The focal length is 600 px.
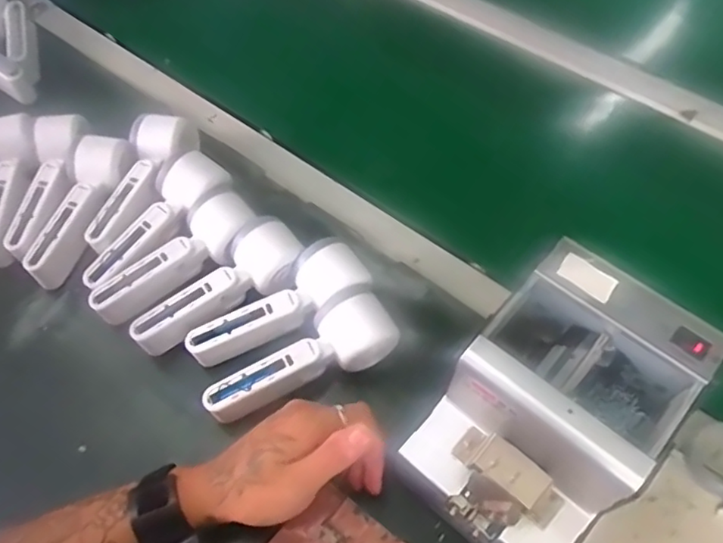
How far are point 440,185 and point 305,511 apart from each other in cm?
78.9

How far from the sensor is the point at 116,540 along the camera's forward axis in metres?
0.394

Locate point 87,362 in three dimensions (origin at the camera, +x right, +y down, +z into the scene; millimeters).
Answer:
(-242, 80, 515)

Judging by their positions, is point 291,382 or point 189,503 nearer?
point 189,503

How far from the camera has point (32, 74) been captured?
2.145 ft

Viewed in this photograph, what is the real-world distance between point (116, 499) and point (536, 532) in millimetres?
285

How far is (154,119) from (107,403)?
0.274m

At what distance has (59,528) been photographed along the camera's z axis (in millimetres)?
396

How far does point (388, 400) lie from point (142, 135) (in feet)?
1.134

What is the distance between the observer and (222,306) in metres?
0.520

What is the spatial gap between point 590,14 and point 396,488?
4.916 feet

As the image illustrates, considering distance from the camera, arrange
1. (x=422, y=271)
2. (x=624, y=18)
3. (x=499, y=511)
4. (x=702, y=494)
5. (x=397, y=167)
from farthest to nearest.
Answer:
(x=624, y=18) → (x=397, y=167) → (x=422, y=271) → (x=702, y=494) → (x=499, y=511)

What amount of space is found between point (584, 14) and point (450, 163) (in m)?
0.775

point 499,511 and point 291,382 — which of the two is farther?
point 291,382

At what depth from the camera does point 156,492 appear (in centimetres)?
40.9

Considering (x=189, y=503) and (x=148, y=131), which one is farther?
(x=148, y=131)

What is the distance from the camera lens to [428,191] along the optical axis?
1.105m

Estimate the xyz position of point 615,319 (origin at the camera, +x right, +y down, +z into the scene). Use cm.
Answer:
(16.1, 3.1, 38.9)

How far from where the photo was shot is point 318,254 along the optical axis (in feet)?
1.684

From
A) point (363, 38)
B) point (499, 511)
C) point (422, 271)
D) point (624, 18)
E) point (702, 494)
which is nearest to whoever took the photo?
point (499, 511)

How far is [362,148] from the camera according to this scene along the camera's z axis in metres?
1.037

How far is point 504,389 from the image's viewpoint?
0.372 meters

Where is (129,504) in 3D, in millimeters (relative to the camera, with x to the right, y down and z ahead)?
(-162, 163, 407)
